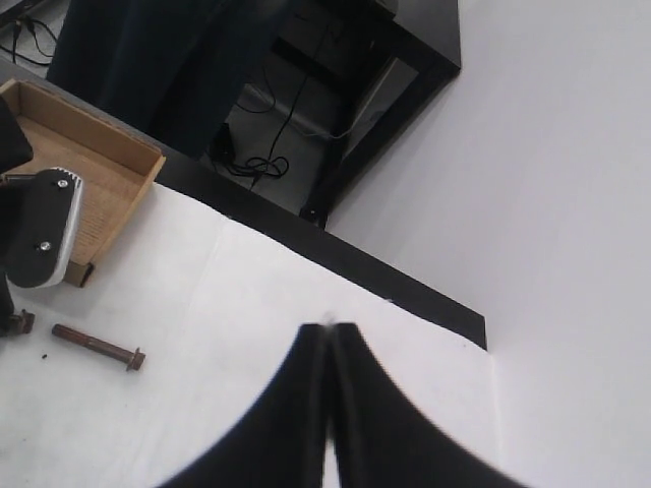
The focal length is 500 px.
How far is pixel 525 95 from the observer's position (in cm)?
89.8

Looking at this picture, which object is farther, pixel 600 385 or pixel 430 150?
pixel 430 150

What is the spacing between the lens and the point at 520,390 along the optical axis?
0.593 metres

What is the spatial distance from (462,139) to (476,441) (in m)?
0.650

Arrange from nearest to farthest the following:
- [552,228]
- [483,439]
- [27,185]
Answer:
1. [27,185]
2. [483,439]
3. [552,228]

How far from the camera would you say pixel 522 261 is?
694 mm

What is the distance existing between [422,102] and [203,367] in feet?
3.494

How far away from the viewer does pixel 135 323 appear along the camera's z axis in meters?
0.440

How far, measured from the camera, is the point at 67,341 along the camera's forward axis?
0.404 meters

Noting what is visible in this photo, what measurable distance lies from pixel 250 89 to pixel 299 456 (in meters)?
2.009

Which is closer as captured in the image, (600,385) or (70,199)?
(70,199)

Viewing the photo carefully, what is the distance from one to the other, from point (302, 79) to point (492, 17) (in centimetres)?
111.9

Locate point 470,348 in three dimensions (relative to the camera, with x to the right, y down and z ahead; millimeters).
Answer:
(187, 166, 648)

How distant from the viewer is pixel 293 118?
6.601 feet

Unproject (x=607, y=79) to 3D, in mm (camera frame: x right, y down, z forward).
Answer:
(397, -198, 708)

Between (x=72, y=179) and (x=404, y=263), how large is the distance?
2.558ft

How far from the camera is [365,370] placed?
92 mm

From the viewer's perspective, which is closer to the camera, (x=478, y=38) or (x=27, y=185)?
(x=27, y=185)

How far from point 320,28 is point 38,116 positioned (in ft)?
6.947

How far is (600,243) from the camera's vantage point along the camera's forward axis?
0.585 metres

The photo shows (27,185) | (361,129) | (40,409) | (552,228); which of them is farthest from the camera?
(361,129)

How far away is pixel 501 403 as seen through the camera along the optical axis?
23.97 inches

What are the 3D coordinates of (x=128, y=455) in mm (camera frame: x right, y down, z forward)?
(-148, 177, 379)
